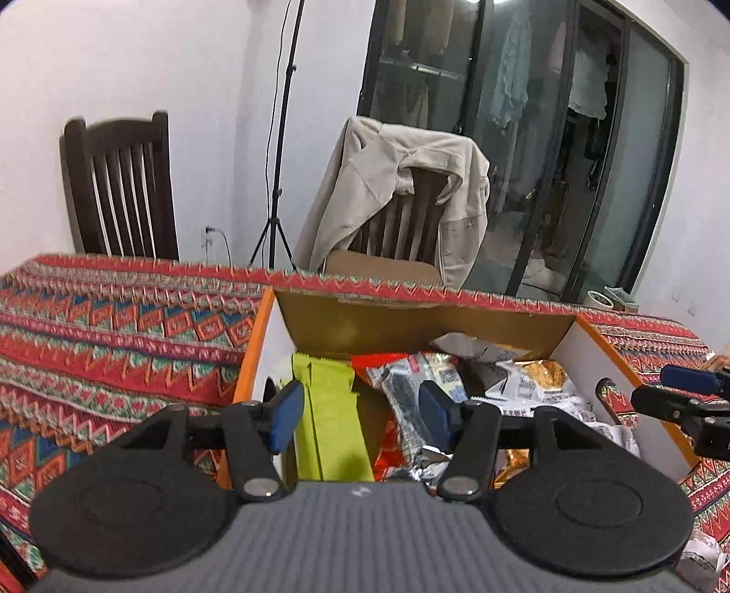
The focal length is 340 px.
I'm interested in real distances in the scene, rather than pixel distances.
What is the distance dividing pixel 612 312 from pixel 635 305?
1.819 m

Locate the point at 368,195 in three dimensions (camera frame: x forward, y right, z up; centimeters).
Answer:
(98.8, 2.0, 32.5)

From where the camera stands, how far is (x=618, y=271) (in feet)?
6.655

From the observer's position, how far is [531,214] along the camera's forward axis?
5.893ft

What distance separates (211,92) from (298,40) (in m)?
0.531

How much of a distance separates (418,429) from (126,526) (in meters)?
0.189

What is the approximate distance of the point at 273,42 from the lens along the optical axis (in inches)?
47.13

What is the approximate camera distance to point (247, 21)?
1.081 metres

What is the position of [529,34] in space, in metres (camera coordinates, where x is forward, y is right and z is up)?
(1.514, 1.107, 1.785)

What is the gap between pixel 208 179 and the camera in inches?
47.32

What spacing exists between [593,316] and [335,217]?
763 millimetres

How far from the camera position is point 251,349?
0.198m

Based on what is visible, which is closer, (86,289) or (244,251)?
(86,289)

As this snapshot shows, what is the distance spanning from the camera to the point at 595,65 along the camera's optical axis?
1.708 m

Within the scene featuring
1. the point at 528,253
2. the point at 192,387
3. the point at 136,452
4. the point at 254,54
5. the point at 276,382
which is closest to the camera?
the point at 136,452

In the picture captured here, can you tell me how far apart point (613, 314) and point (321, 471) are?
595mm

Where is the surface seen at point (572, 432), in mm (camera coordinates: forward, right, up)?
(77, 59, -36)

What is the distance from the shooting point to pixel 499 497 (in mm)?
54

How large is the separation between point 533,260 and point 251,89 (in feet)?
7.571

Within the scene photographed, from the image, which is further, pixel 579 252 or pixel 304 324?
pixel 579 252

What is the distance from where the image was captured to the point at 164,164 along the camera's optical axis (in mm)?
738

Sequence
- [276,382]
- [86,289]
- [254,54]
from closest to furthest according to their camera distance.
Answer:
1. [276,382]
2. [86,289]
3. [254,54]

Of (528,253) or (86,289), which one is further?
(528,253)
